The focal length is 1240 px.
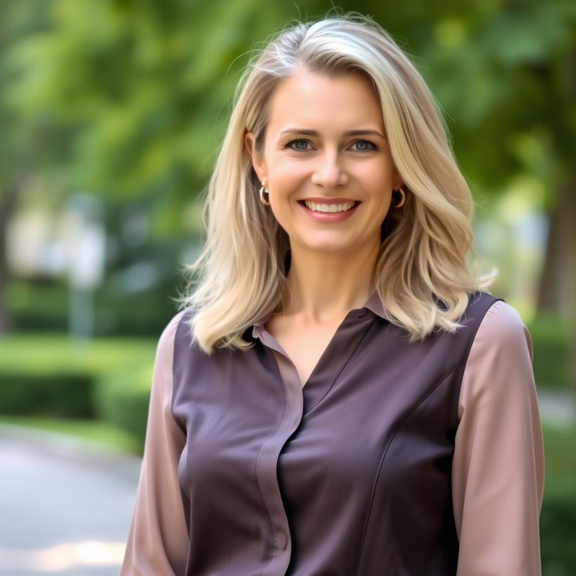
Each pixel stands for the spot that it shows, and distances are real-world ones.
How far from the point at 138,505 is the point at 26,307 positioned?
103ft

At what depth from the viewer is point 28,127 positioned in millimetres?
24811

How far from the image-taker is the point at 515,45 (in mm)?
6207

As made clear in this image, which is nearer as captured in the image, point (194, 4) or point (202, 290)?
point (202, 290)

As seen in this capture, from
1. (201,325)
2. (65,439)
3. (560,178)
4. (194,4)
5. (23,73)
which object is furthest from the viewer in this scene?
(23,73)

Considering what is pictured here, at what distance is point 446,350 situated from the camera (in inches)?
88.1

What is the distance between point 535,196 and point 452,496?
41.9 feet

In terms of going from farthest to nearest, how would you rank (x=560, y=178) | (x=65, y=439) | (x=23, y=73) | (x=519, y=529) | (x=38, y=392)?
(x=23, y=73)
(x=38, y=392)
(x=65, y=439)
(x=560, y=178)
(x=519, y=529)

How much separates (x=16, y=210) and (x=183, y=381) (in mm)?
30481

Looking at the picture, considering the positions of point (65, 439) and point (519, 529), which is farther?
point (65, 439)

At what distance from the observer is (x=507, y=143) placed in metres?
7.22

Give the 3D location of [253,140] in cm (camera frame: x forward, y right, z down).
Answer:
(259, -7, -31)

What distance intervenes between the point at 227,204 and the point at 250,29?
154 inches

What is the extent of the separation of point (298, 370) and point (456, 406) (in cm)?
35

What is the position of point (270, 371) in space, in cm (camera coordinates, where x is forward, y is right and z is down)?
(243, -3, 16)

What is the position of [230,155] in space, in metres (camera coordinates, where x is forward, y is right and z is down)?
(2.65, -0.12, -0.28)

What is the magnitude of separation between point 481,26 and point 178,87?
7.37 ft

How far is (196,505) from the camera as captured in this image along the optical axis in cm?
236

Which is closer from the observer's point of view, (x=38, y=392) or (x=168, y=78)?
(x=168, y=78)

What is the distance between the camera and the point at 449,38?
7.04 meters

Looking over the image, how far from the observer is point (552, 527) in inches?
288

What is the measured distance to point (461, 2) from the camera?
6761mm

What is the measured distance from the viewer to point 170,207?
9473mm
